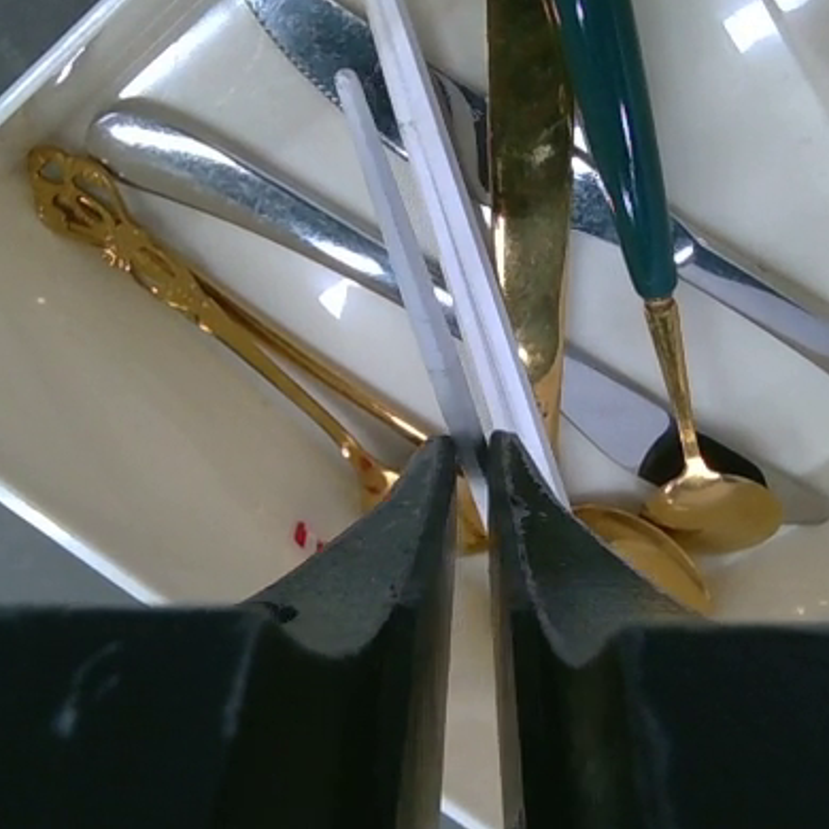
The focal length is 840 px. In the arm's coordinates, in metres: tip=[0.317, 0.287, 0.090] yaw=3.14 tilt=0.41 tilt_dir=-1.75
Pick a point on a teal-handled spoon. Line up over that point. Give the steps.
Teal-handled spoon: at (611, 58)
Going straight down, the gripper lands at: (455, 296)
Error right in the image ≈ 0.032 m
Error up in the image ≈ 0.060 m
Image right, in the arm's axes = (cos(yaw), sin(yaw)) = (cos(3.14), sin(3.14)) = (-1.000, 0.002)
Image up, in the arm's axes = (-sin(yaw), cos(yaw)) = (-0.002, -1.000)
Move = error right * image right + error up * image up = 0.032 * (-1.000, 0.002) + 0.060 * (-0.002, -1.000) = (-0.032, -0.060) m
New position = tip + move = (0.317, 0.287) + (-0.032, -0.060) = (0.285, 0.227) m
Length of the move = sqrt((-0.032)^2 + (-0.060)^2) = 0.068 m
Lined up to begin with (within 0.02 m)? 0.068 >= 0.02, so no
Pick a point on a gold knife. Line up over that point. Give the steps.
Gold knife: at (526, 141)
Going straight down, the gripper lands at: (455, 296)
Error right in the image ≈ 0.016 m
Error up in the image ≈ 0.041 m
Image right, in the arm's axes = (cos(yaw), sin(yaw)) = (cos(3.14), sin(3.14)) = (-1.000, 0.002)
Image up, in the arm's axes = (-sin(yaw), cos(yaw)) = (-0.002, -1.000)
Move = error right * image right + error up * image up = 0.016 * (-1.000, 0.002) + 0.041 * (-0.002, -1.000) = (-0.016, -0.041) m
New position = tip + move = (0.317, 0.287) + (-0.016, -0.041) = (0.301, 0.246) m
Length of the move = sqrt((-0.016)^2 + (-0.041)^2) = 0.044 m
Lined up to begin with (within 0.02 m)? 0.044 >= 0.02, so no
